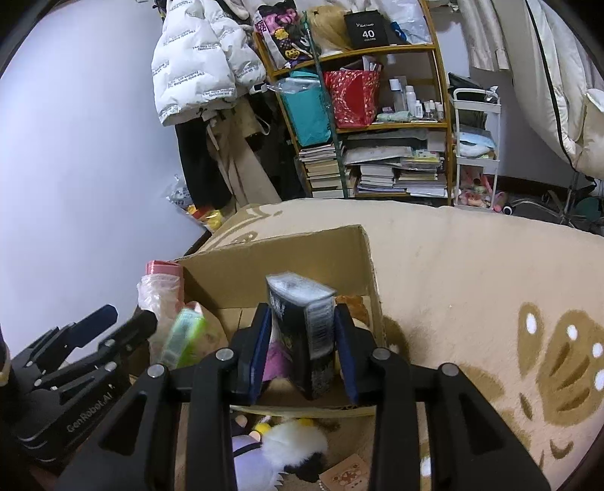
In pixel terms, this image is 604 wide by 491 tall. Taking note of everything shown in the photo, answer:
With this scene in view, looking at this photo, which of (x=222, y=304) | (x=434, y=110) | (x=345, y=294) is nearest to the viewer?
(x=345, y=294)

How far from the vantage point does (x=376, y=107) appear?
0.80 m

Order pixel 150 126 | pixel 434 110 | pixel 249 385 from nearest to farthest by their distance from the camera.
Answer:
pixel 249 385, pixel 434 110, pixel 150 126

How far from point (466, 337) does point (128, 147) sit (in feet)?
4.36

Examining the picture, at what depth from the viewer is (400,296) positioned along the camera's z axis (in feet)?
0.85

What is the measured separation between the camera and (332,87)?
73.9 centimetres

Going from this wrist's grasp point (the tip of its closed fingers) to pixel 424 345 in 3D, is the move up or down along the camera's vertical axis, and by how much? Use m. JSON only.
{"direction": "down", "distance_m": 0.063}

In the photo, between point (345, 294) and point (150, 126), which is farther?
point (150, 126)

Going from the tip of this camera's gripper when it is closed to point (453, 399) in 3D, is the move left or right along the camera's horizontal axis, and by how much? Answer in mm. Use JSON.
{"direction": "right", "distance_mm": 44}

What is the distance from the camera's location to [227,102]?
790 mm

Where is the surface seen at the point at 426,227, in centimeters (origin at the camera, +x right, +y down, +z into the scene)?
(19.9, -3.7, 33.5)

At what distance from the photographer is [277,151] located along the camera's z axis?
1.09m

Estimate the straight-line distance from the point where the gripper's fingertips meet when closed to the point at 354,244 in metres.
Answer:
0.10

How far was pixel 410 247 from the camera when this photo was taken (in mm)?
312

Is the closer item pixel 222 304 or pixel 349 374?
pixel 349 374

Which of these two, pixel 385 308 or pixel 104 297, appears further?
pixel 104 297

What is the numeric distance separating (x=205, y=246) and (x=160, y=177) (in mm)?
779

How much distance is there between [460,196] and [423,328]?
93.3 centimetres

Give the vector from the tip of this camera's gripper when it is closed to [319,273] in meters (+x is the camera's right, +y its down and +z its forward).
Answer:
(0.017, -0.013, 0.109)

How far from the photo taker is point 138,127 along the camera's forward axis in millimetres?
829

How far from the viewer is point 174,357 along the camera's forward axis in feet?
0.53

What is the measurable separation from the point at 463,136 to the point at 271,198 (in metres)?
0.92

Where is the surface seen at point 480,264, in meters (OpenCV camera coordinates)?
(0.244, 0.019, 0.249)

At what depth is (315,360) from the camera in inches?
3.87

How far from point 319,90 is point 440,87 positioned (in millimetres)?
511

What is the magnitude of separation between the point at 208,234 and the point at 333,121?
0.94 metres

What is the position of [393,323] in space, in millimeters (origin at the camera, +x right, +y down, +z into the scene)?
(103, 82, 238)
